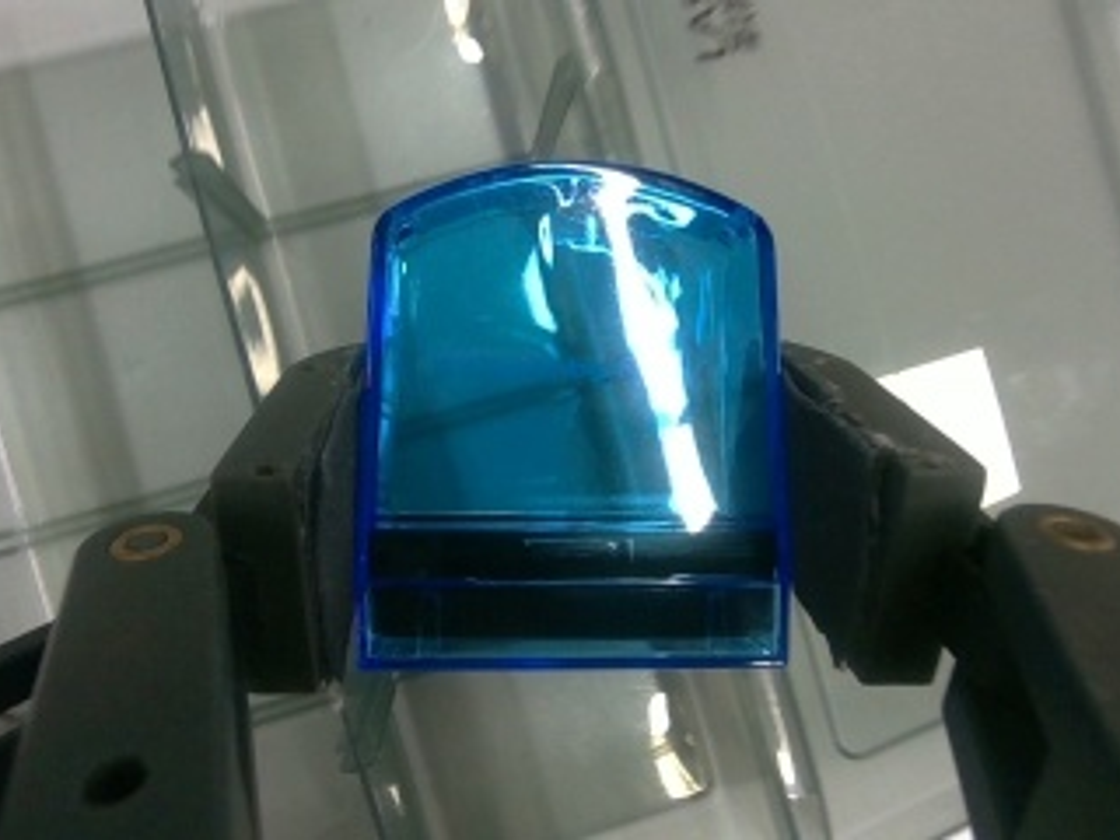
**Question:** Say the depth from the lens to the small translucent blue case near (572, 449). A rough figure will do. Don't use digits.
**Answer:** Eighty-nine millimetres.

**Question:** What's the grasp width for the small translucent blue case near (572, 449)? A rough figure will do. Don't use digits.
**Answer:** Fifty millimetres.

